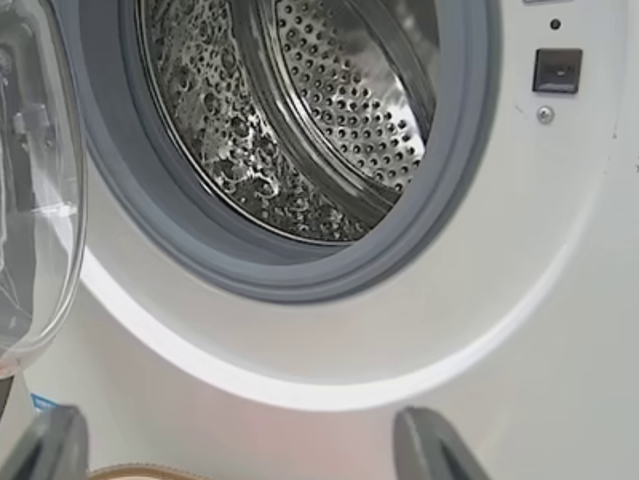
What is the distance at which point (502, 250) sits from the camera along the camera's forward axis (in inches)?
17.66

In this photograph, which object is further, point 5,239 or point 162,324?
point 162,324

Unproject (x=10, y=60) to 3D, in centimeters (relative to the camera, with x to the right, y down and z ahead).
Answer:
(-15.5, -9.0, 39.2)

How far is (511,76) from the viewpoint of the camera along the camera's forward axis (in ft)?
1.361

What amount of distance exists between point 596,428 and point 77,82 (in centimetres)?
40.2

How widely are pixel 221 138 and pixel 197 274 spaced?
0.327ft

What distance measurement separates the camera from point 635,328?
16.18 inches

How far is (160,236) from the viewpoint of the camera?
583mm

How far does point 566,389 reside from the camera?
0.441 meters

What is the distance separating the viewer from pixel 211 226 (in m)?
0.590

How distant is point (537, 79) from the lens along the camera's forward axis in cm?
40.7

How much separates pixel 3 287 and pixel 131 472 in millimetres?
285

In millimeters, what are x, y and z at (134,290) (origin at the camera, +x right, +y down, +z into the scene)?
(-148, 39, 619)

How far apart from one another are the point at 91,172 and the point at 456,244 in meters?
0.284

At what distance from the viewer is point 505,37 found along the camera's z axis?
410mm

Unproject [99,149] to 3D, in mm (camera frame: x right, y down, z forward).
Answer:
(-162, -67, 578)

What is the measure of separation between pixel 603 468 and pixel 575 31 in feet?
0.754

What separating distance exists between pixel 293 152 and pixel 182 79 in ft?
0.332

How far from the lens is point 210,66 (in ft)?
1.890
